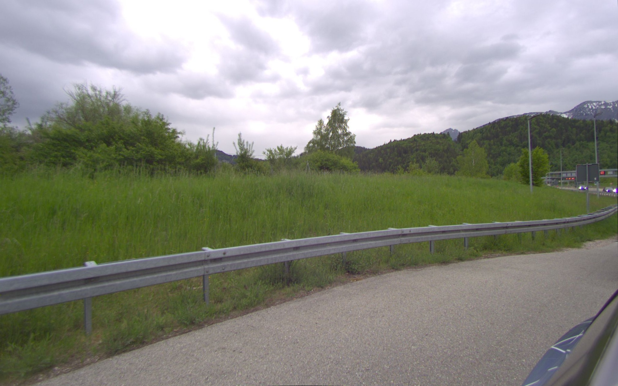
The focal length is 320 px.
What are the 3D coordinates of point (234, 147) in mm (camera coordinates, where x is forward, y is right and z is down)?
(16538, -3654, -2064)

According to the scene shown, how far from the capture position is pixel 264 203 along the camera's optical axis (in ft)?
28.9

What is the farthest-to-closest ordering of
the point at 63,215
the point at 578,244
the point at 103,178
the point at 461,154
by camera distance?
the point at 461,154 > the point at 578,244 > the point at 103,178 > the point at 63,215

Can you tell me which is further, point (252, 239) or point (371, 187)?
point (371, 187)

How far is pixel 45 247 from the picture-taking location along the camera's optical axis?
15.7 ft

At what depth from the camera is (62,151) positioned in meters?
11.1

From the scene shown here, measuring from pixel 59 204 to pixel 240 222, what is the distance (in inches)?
139

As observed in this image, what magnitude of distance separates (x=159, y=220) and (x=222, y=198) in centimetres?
165

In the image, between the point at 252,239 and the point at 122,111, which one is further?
the point at 122,111

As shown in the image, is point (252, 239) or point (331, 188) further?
point (331, 188)

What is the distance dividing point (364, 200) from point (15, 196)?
8766 millimetres

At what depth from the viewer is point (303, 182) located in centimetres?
1097

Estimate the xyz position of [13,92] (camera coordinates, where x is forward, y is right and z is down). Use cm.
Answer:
(1247, -1136, -366)

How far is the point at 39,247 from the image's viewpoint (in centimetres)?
493

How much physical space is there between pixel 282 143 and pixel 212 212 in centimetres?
1199

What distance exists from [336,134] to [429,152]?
12183mm

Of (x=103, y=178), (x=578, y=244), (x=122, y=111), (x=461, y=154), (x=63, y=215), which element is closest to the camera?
(x=63, y=215)

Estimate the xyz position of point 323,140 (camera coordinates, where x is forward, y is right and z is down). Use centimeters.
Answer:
(4382, 254, -649)

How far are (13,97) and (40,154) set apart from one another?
418 centimetres

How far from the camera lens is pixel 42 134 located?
11.0m

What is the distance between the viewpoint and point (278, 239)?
7.57 metres

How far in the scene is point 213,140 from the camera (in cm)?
1485

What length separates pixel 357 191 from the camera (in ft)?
33.9
